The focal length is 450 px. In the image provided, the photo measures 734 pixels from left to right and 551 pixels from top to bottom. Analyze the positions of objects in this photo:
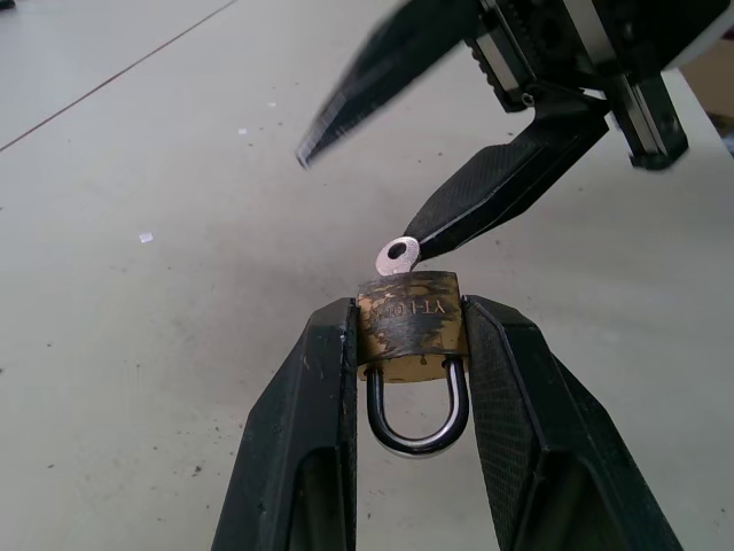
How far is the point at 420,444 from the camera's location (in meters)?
0.080

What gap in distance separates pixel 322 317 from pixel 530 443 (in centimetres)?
4.4

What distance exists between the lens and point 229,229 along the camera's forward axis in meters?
0.195

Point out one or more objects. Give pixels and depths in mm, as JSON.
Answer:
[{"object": "brass padlock", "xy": [407, 311], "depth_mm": 92}, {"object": "small silvery key", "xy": [400, 253], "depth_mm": 114}]

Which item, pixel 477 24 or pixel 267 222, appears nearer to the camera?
pixel 477 24

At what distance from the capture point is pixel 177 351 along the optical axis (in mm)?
151

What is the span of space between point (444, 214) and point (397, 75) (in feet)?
0.122

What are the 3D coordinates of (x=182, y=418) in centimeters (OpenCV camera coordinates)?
(-5.5, 4.3, 13.5)

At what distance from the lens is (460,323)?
9.3 centimetres

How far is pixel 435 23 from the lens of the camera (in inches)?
4.09

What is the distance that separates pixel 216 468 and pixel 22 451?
0.178 feet

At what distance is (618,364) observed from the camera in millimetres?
159

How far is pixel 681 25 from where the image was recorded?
0.104 metres

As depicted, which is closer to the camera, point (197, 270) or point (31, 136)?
point (197, 270)

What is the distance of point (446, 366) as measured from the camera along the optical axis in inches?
3.59

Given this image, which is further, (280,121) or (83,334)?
(280,121)

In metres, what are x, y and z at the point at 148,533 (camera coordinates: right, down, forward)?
(-0.055, 0.065, 0.113)
